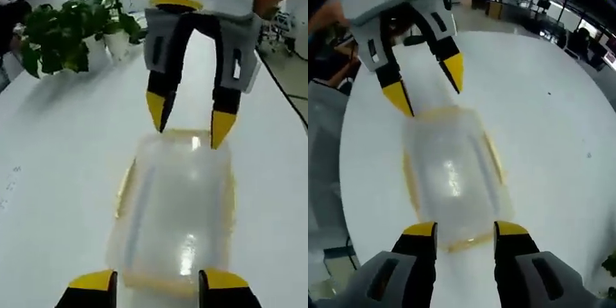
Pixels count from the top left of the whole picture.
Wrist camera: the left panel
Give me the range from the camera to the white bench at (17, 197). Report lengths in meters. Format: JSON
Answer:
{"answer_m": 0.310}
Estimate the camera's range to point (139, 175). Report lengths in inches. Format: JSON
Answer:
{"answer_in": 11.5}
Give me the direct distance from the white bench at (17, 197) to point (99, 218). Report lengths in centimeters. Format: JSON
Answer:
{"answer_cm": 20.5}
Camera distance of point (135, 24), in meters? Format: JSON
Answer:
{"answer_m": 0.491}
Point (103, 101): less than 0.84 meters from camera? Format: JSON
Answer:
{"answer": true}
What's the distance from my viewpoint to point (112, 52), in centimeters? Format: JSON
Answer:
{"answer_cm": 52.6}
